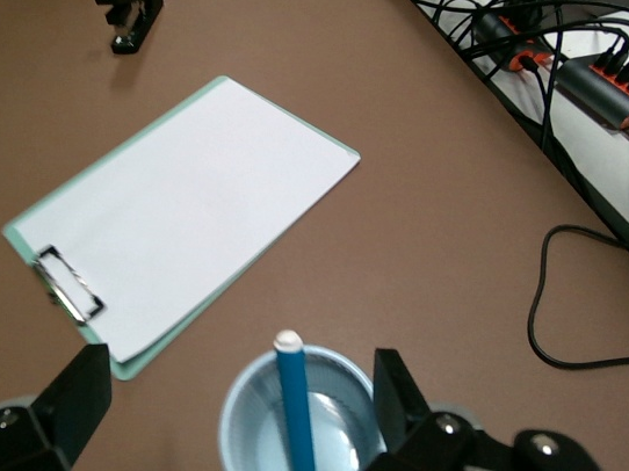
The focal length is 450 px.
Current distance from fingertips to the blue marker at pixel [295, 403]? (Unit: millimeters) 97 mm
